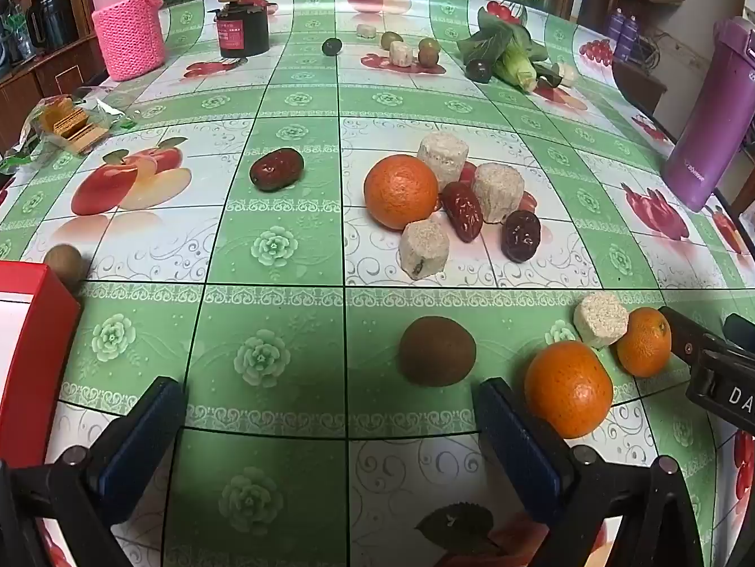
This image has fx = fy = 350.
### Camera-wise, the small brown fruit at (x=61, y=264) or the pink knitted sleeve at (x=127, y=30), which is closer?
the small brown fruit

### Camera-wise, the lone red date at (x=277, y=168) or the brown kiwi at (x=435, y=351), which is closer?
the brown kiwi

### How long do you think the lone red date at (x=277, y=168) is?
0.029 m

